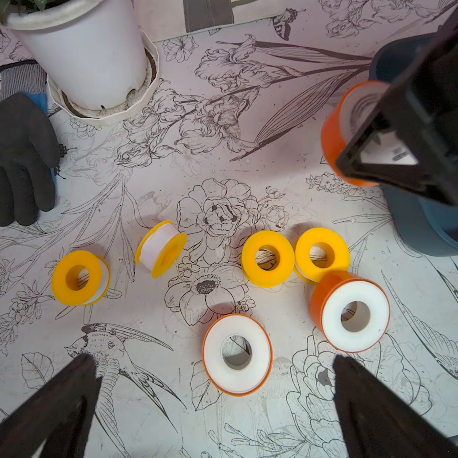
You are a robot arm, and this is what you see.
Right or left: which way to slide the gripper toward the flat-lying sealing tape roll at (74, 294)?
left
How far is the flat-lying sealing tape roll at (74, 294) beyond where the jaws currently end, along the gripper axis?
around 0.160 m
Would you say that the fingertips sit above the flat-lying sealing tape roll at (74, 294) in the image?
no
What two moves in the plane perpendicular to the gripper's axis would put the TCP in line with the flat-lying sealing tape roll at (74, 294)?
left: 0.158 m; down: 0.107 m
